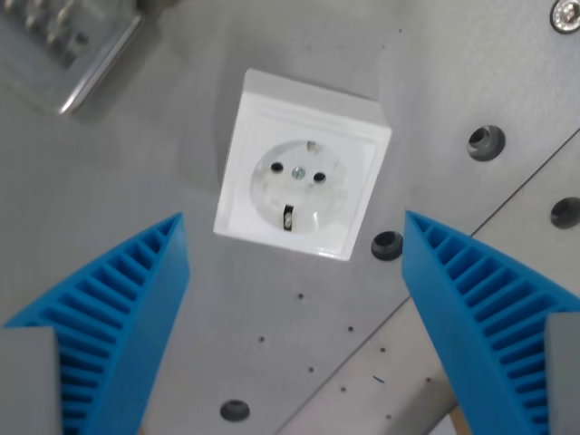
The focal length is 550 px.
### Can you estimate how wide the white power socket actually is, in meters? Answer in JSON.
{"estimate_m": 0.060}

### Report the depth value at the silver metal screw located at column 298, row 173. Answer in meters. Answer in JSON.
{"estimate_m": 0.237}

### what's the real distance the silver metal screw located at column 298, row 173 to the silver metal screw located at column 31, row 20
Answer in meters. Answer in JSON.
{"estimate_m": 0.125}

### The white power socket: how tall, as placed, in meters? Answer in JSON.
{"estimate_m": 0.051}

